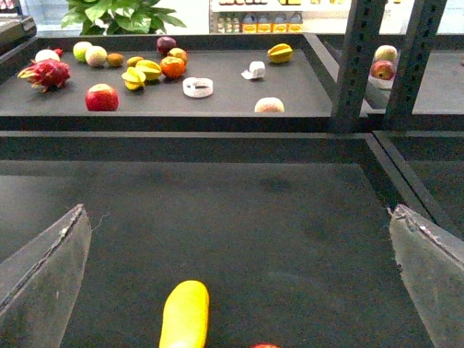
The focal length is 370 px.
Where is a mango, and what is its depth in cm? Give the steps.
Location: (185, 315)
Edge pixels: (163, 312), (208, 315)
Size in pixels = √((208 - 163)² + (315 - 312)²) = 45 px
Actual size ≈ 6.1 cm
Distance = focal length × actual size / size in pixels = 370 × 6.1 / 45 = 50.2 cm
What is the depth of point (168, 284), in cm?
57.6
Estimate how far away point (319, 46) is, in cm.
136.0
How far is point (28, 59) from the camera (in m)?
1.467
